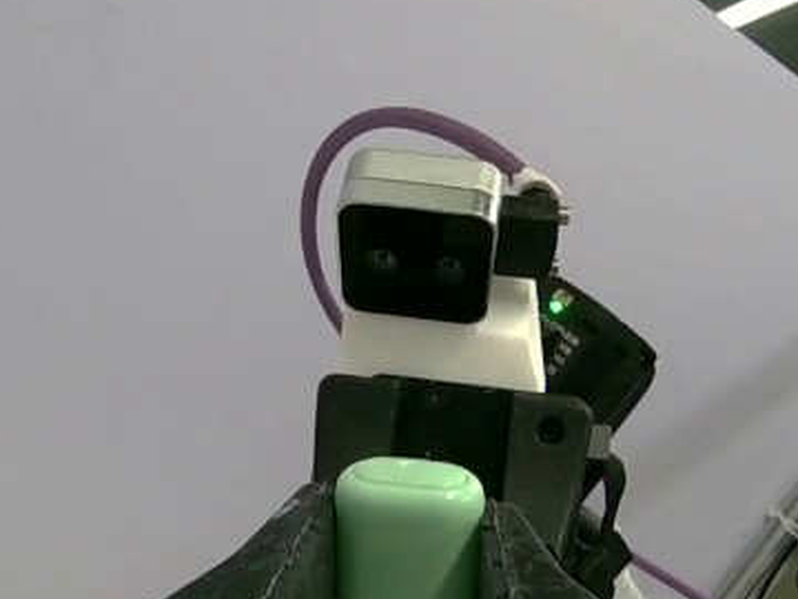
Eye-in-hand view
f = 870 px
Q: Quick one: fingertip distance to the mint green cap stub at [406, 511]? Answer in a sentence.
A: Distance from the claw tips to the mint green cap stub at [406, 511] is estimated at 20 mm.
